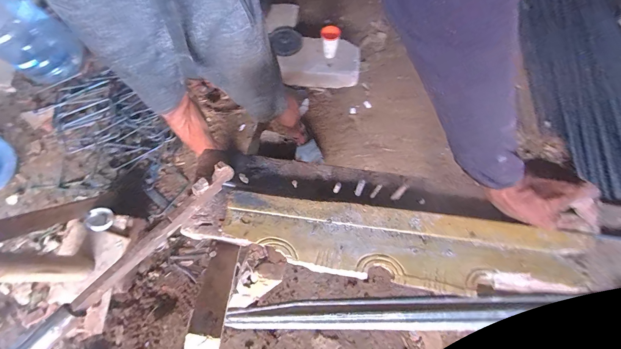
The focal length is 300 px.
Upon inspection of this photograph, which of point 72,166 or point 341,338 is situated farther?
point 72,166

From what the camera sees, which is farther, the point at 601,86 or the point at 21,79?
the point at 601,86

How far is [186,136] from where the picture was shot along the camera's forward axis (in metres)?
0.90

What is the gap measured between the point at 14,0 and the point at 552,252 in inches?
82.74

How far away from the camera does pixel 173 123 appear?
0.87 metres

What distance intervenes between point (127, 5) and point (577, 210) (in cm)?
68.3

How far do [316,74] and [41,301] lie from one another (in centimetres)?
138.3

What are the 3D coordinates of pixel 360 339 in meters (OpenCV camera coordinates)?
(0.164, 0.538, 0.964)

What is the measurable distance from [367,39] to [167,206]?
1.33 m

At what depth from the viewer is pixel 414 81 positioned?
4.648 ft

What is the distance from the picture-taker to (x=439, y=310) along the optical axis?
46.5cm

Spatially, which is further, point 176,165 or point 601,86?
point 601,86

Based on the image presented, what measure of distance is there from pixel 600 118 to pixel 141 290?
2.24m

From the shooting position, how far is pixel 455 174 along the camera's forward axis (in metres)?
1.22

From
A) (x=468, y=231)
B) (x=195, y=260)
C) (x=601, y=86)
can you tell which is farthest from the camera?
(x=601, y=86)

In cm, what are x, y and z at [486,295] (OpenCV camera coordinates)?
(25.3, 17.5, 42.6)

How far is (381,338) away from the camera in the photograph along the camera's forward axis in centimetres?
98.0

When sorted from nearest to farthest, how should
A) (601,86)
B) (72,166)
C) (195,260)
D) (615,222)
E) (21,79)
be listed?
(615,222), (195,260), (72,166), (21,79), (601,86)

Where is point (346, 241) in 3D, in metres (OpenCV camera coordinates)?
(0.042, 0.079, 0.346)

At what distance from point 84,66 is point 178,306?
1234 millimetres

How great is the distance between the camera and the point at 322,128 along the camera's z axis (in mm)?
1413

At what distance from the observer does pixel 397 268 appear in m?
0.34

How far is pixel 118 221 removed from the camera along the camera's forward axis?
1.01 meters
